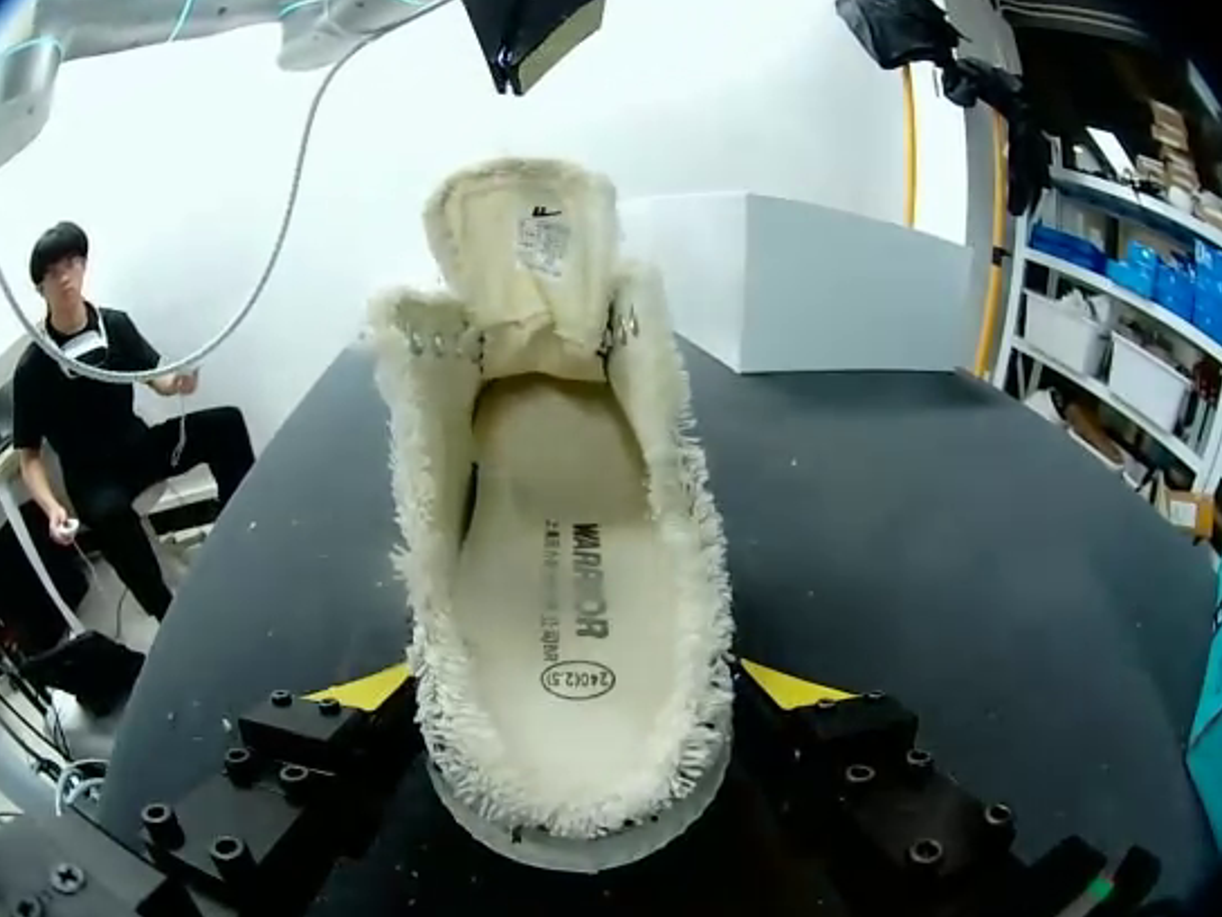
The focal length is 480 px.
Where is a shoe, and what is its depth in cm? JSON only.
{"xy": [576, 722], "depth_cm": 9.6}
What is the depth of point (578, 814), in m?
0.075
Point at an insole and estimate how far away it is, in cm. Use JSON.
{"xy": [567, 598], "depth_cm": 12.5}
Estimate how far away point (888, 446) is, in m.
0.248
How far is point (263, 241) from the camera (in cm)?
105.4
